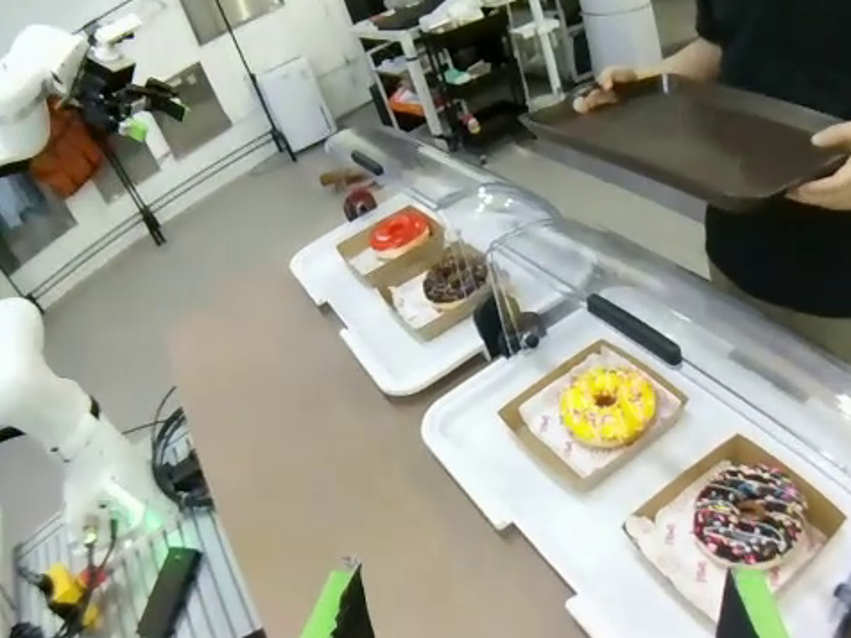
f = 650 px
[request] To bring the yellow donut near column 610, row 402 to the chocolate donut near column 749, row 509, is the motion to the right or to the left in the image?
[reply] right
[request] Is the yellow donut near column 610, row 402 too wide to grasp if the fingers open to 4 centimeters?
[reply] yep
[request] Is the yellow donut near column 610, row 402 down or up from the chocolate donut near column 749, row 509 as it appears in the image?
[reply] up
